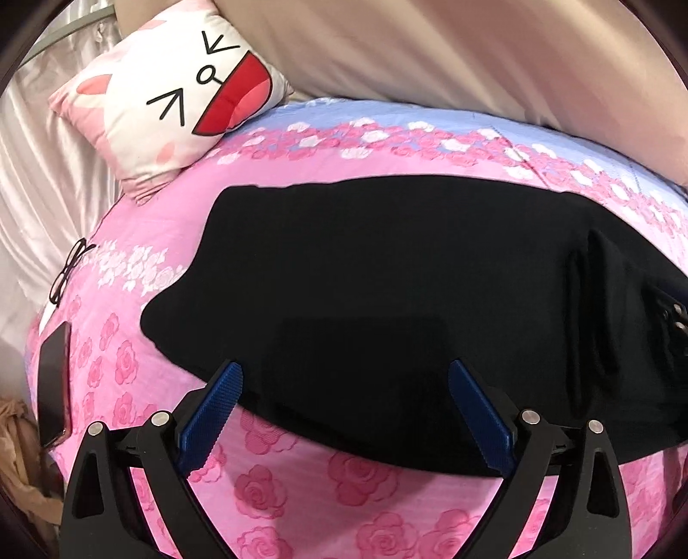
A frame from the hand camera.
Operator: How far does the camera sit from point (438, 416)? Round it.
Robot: 11 centimeters.
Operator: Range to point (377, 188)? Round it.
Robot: 19 centimeters.
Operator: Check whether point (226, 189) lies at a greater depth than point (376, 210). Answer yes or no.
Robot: Yes.
